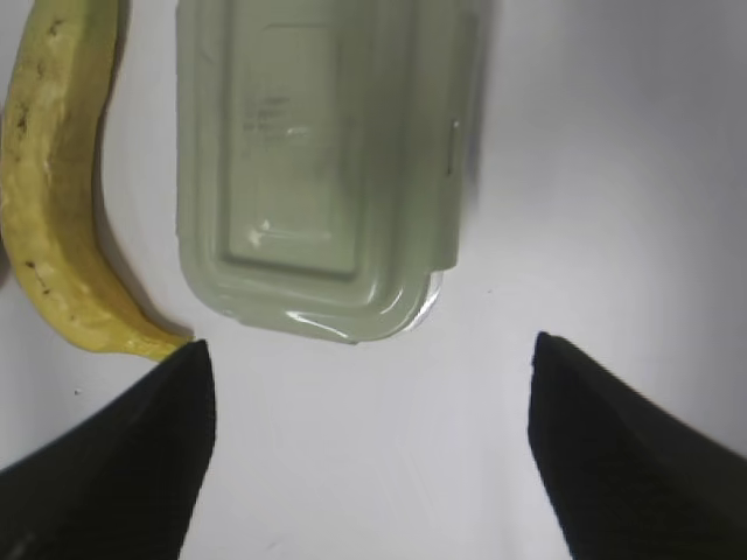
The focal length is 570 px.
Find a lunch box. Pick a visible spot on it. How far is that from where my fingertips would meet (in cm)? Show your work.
Where the fingertips would meet: pixel (370, 378), depth: about 12.1 cm
Lunch box: pixel (328, 163), depth: about 19.0 cm
Ahead = object depth - fingertip depth = 19.0 - 12.1 = 6.9 cm
Right of the fingertips: about -1.5 cm
Down from the fingertips: about -5.7 cm
Straight-line distance = sqrt(ahead^2 + right^2 + down^2) = sqrt(6.9^2 + (-1.5)^2 + (-5.7)^2) = 9.1 cm
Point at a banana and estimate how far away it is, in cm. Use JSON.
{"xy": [58, 188], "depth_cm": 27.1}
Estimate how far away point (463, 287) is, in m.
0.245
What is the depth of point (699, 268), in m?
0.215
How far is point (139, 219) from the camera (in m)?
0.294
